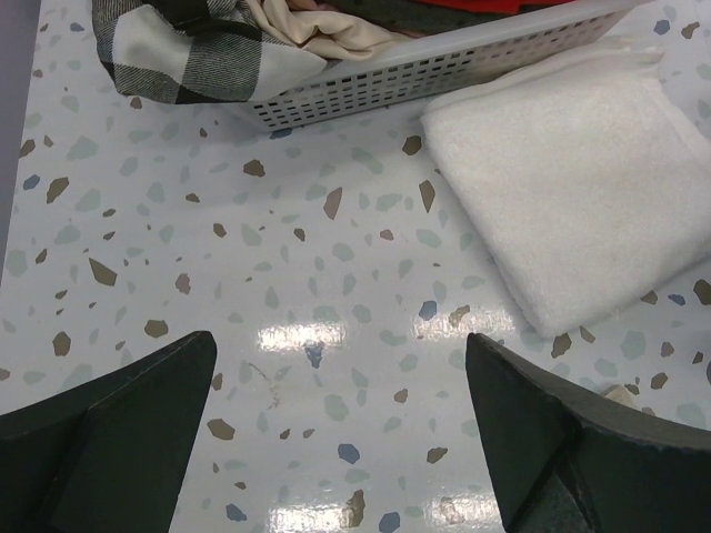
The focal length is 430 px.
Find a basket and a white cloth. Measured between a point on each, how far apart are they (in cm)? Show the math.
Basket: at (401, 63), depth ≈ 25.3 cm
White cloth: at (579, 172), depth ≈ 30.3 cm
Gap across the image ≈ 14.0 cm
Depth gap = 30.3 - 25.3 = 5.0 cm
Total distance = √(gap across the image² + depth gap²) = √(14.0² + 5.0²) = 14.9 cm
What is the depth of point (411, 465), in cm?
29.2
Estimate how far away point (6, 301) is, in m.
0.343
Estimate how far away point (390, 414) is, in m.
0.301
